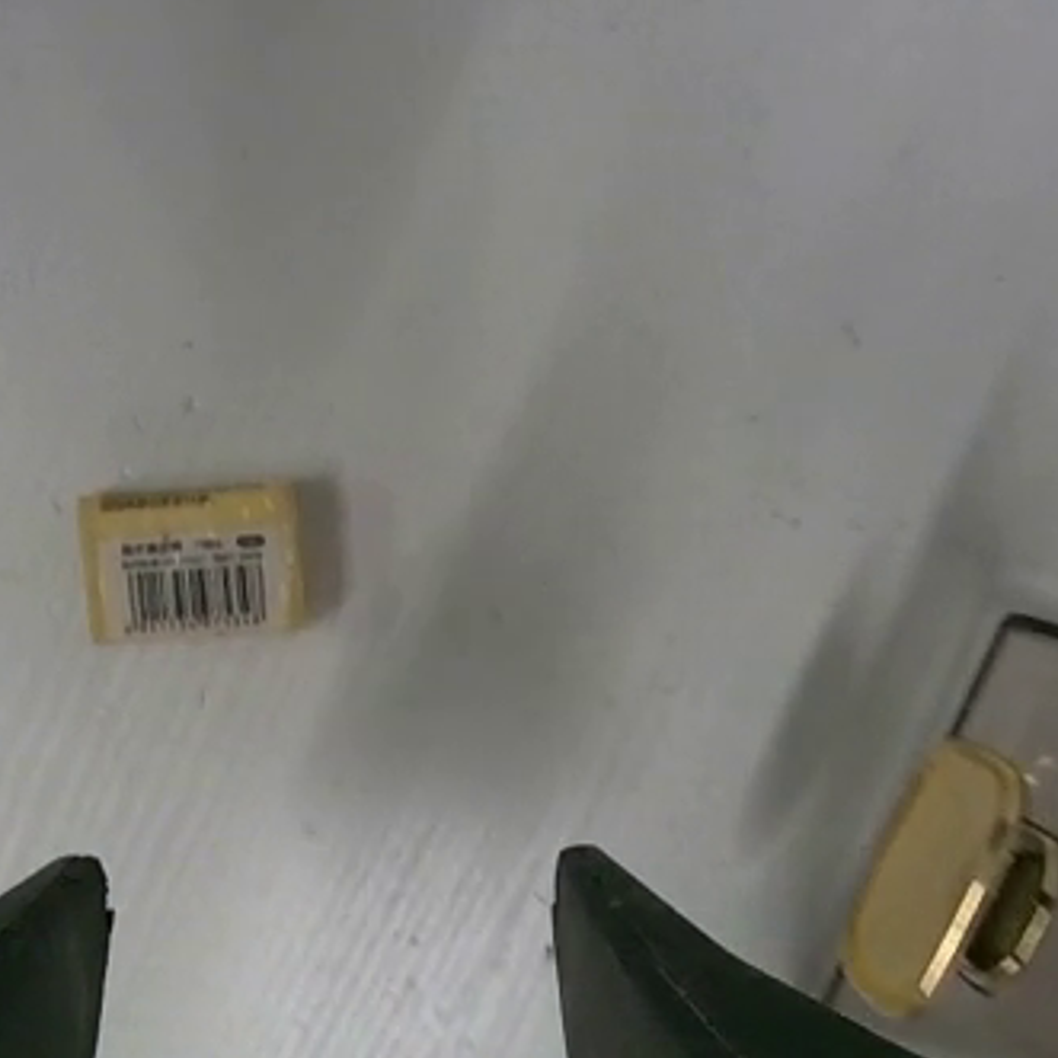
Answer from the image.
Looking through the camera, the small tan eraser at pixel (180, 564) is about 18.5 cm away.
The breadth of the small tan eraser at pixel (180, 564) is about 2.1 cm.
